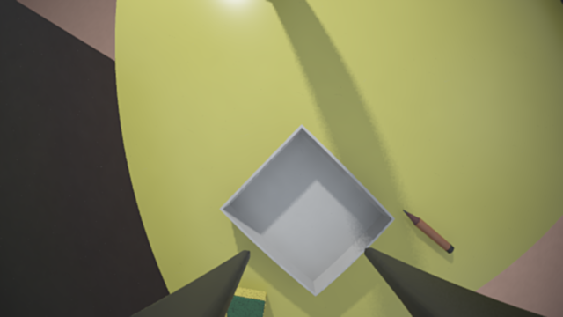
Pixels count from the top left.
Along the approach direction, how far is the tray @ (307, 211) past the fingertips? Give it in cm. 24.5 cm.
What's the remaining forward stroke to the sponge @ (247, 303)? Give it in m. 0.211 m.
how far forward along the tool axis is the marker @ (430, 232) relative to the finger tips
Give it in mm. 232 mm.
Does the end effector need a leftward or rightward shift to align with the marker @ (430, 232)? Right.
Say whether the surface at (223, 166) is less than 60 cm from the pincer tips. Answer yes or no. Yes.
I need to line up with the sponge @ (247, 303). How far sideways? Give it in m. 0.076 m left.
